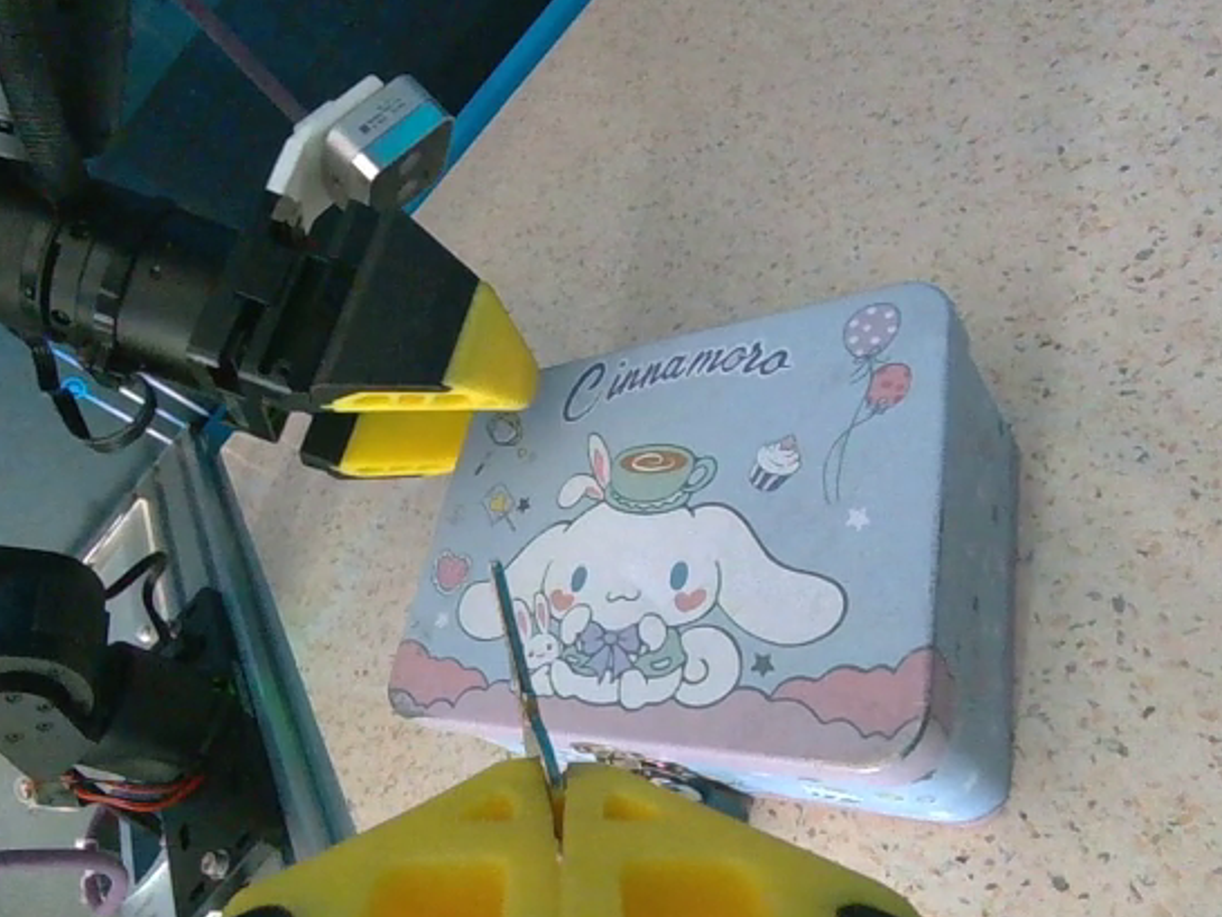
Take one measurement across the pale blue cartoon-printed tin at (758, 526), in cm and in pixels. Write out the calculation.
Actual size ≈ 18.1 cm
Opposite edges: (452, 482), (1011, 564)
Apparent size = √((1011 − 452)² + (564 − 482)²) = 565 px
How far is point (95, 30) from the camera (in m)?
0.239
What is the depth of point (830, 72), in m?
0.415
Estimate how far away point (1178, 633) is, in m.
0.223
